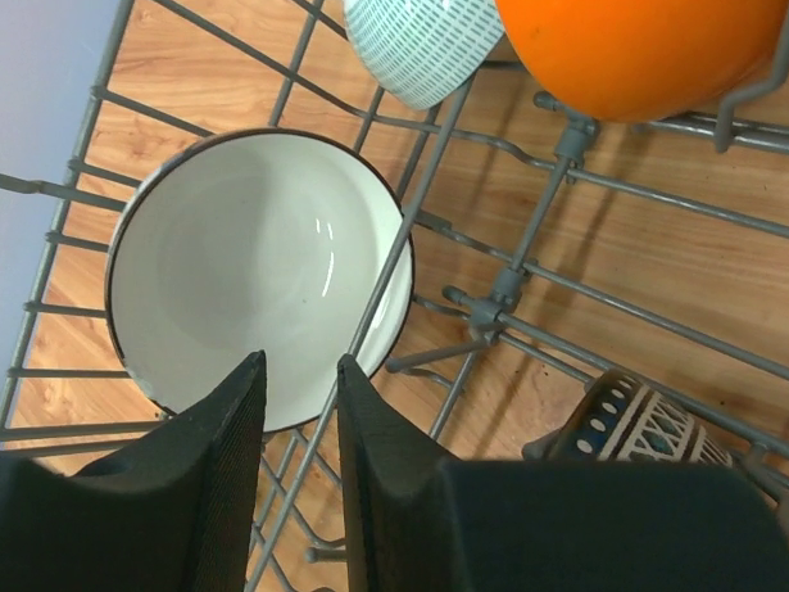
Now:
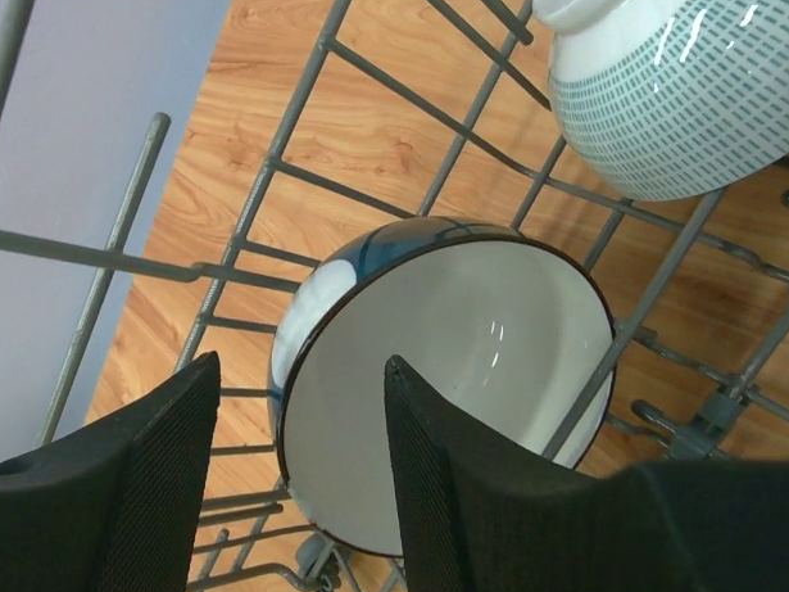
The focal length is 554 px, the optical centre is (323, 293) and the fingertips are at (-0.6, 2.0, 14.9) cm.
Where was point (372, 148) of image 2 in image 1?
[251, 122]
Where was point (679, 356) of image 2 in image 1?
[471, 240]
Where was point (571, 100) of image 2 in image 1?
[352, 26]
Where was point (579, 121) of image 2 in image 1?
[360, 42]
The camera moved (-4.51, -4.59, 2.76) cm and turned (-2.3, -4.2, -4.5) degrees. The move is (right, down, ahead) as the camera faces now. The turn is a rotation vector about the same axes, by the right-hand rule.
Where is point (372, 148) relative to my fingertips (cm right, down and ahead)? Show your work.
In image 1: (251, 122)
Lens distortion: small
With the camera's turn undone = (251, 122) rotated by (2.3, 4.2, 4.5) degrees = (306, 95)
Disparity in x = 306 - 372 = -66 px
Pixels from centre = 306 - 323 = -17 px
Depth = (focal length * move right - pixels from centre * move ahead) / disparity = (554 * (-4.51) - (-17) * 2.76) / (-66) = (-2498.54 - (-46.92)) / (-66) = -2451.62 / (-66) = 37.1 cm
Right of the camera = (x - centre x) * depth / focal length = (372 - 323) * 37.1 / 554 = 3.3 cm
Down from the camera = (y - centre y) * depth / focal length = (148 - 293) * 37.1 / 554 = -9.7 cm
From the fingertips = (right, down, depth) - fingertips = (3.3, -9.7, 37.1) - (-0.6, 2.0, 14.9) = (3.9, -11.7, 22.2) cm
Would the fingertips close on that exact spot? no
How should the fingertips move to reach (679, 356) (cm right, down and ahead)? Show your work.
In image 1: (471, 240)
Lens distortion: small
With the camera's turn undone = (471, 240) rotated by (2.3, 4.2, 4.5) degrees = (521, 230)
Disparity in x = 521 - 679 = -158 px
Pixels from centre = 521 - 323 = 198 px
Depth = (focal length * move right - pixels from centre * move ahead) / disparity = (554 * (-4.51) - 198 * 2.76) / (-158) = (-2498.54 - 546.48) / (-158) = -3045.02 / (-158) = 19.3 cm
Right of the camera ~ 12.6 cm
Down from the camera ~ 2.2 cm
From the fingertips = (right, down, depth) - fingertips = (12.6, 2.2, 19.3) - (-0.6, 2.0, 14.9) = (13.2, 0.2, 4.4) cm
Would the fingertips close on that exact spot? no
